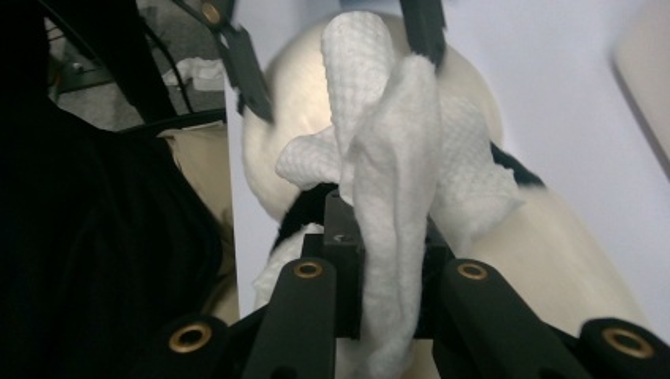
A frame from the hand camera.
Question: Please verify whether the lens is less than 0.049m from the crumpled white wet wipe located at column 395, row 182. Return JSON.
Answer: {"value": false}

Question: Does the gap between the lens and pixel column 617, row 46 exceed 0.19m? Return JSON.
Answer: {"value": true}

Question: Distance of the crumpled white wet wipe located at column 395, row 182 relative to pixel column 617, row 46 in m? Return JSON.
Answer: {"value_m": 0.291}

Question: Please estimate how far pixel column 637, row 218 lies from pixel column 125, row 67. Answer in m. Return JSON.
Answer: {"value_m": 0.582}

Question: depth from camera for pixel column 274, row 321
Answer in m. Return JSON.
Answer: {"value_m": 0.057}

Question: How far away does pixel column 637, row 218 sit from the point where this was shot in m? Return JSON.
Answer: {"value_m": 0.219}

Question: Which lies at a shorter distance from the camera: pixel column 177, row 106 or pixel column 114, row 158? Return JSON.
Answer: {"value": "pixel column 114, row 158"}

